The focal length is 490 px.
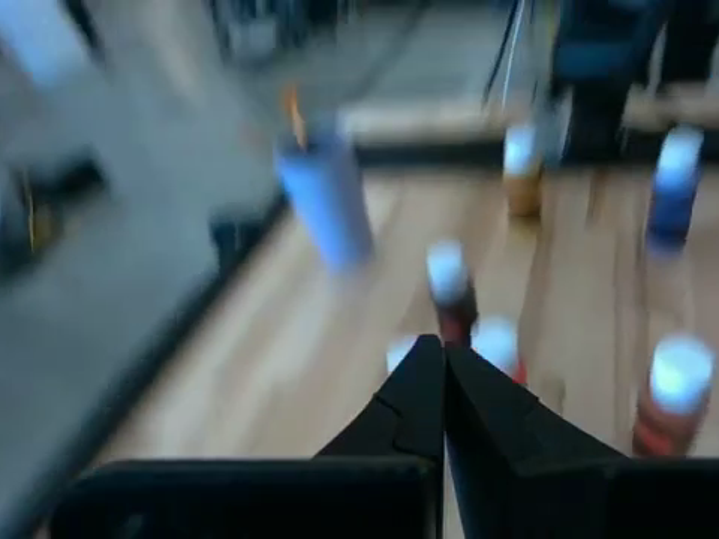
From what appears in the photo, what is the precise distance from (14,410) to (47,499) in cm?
171.7

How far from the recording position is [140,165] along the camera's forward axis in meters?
3.135

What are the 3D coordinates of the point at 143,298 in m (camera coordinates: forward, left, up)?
(2.073, 0.890, -0.122)

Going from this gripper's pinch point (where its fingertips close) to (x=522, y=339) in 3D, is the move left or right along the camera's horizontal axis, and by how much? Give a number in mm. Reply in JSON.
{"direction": "right", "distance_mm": 115}

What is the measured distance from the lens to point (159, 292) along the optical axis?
2077mm

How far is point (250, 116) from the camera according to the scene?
129.74 inches

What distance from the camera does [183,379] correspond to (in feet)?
1.529

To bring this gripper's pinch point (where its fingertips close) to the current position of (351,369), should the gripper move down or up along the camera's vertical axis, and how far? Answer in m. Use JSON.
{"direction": "down", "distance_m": 0.065}

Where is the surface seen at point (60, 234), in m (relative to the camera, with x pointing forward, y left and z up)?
(2.728, 1.604, 0.188)

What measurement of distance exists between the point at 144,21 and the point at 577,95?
585.2cm

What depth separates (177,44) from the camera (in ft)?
16.575

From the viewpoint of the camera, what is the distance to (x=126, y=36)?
17.543 feet

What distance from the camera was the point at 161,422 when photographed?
43.3 cm

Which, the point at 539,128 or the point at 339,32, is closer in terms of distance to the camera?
the point at 539,128

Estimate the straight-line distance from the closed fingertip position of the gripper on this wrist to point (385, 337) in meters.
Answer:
0.327

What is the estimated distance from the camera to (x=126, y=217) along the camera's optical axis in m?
2.667

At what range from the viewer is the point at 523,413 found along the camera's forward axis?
0.225 feet

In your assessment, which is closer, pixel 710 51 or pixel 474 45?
pixel 710 51

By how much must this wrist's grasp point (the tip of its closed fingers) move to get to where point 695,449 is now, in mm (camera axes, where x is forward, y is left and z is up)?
(179, -194, -94)

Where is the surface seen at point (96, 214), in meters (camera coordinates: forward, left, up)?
(2.788, 1.446, 0.301)

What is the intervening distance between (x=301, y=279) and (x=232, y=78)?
3869mm

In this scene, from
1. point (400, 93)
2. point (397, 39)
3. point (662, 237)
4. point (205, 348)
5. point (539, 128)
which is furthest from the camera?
point (397, 39)

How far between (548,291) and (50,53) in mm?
5588

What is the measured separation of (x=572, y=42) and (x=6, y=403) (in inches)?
83.42

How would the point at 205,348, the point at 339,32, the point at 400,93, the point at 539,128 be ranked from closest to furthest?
the point at 205,348 → the point at 539,128 → the point at 400,93 → the point at 339,32

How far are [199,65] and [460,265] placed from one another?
185.93 inches
